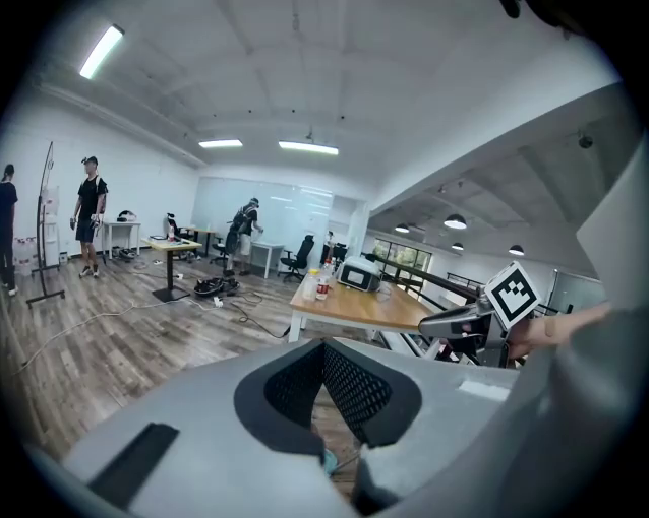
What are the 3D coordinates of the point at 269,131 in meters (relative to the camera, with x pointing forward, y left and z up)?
(3.169, 1.417, 3.279)

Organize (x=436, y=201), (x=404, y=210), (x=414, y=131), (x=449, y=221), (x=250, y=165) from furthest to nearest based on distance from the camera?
(x=404, y=210), (x=436, y=201), (x=250, y=165), (x=449, y=221), (x=414, y=131)

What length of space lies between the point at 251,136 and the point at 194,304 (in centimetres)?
439.6

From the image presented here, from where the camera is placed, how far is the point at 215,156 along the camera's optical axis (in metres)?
3.848

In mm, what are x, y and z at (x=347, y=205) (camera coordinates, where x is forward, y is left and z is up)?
(4662, -716, 1679)

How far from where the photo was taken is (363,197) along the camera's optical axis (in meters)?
3.925

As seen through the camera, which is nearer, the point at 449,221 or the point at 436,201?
the point at 449,221

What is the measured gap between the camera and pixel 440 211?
16.912 feet

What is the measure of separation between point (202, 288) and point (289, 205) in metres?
3.008

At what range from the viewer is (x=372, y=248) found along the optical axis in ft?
21.827

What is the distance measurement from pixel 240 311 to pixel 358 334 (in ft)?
5.164

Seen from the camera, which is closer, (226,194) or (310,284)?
(310,284)

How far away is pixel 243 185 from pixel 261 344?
4377 mm

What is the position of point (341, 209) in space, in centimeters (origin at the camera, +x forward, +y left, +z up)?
(473.5, -53.0, 156.5)

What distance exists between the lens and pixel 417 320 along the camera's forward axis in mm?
810

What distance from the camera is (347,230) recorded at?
201.74 inches

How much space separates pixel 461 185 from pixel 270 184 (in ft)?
16.726

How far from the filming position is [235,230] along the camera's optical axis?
2.939m

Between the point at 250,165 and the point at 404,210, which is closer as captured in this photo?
the point at 250,165

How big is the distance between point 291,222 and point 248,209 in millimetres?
1336

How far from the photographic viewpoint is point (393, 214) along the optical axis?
602.8cm

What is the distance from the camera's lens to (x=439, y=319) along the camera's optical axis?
20.8 cm

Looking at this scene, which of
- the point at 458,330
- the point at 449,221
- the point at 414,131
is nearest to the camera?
the point at 458,330
